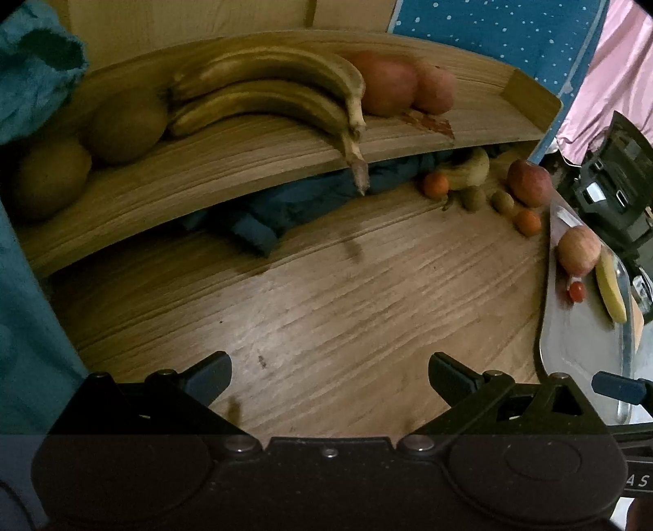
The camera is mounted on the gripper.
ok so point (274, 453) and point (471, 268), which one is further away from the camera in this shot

The more distant is point (471, 268).

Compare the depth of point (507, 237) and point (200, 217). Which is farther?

That would be point (507, 237).

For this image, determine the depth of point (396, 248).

It's 0.261 m away.

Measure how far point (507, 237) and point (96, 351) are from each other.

I get 0.404 m.

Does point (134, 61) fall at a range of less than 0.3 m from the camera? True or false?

True.

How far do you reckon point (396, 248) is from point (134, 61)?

Just about 0.263 m.

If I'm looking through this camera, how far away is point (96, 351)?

Approximately 0.168 m.

